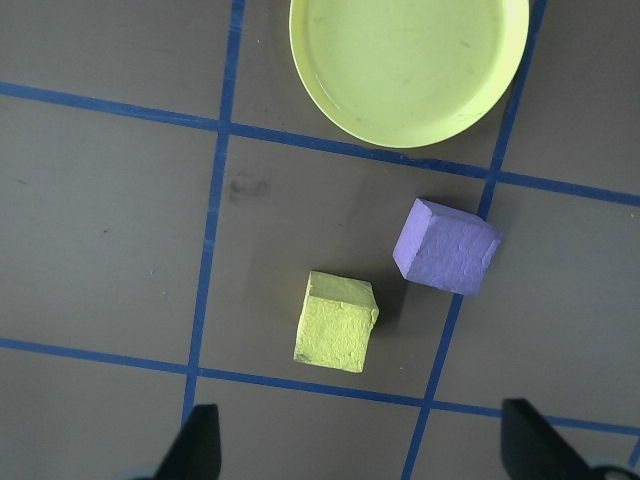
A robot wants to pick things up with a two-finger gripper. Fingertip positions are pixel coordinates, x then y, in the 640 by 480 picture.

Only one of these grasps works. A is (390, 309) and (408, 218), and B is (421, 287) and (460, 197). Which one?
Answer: B

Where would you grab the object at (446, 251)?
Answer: [[420, 285], [464, 199]]

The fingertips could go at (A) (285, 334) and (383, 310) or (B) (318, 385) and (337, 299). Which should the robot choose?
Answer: A

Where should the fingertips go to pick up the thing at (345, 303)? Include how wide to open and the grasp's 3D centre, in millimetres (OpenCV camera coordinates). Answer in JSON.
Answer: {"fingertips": [[289, 310], [376, 327]], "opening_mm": 78, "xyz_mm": [8, 70, 405]}

